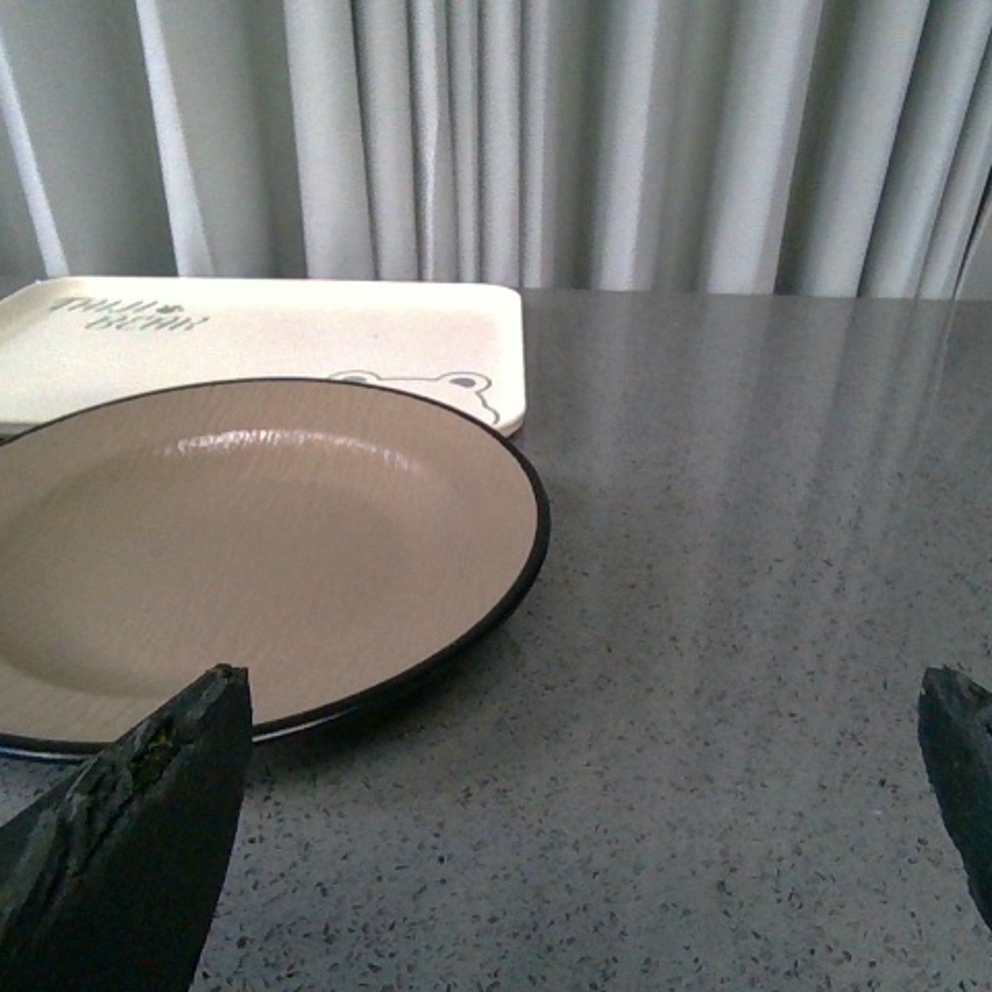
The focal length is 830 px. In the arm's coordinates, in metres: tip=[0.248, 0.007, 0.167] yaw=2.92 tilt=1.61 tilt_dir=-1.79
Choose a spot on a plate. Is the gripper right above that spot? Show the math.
Plate: at (191, 548)
Where the gripper would land: below the image
Error right in the image ≈ -0.130 m
Error up in the image ≈ 0.195 m
Image right, in the arm's axes = (cos(yaw), sin(yaw)) = (cos(2.92), sin(2.92)) = (-0.976, 0.220)
Image up, in the arm's axes = (-sin(yaw), cos(yaw)) = (-0.220, -0.976)
Move = error right * image right + error up * image up = -0.130 * (-0.976, 0.220) + 0.195 * (-0.220, -0.976) = (0.084, -0.219) m
Target = tip + move = (0.248, 0.007) + (0.084, -0.219) = (0.332, -0.212) m
Distance to move = sqrt(0.084^2 + (-0.219)^2) = 0.235 m
Lined up (within 0.02 m)? 0.235 >= 0.02, so no
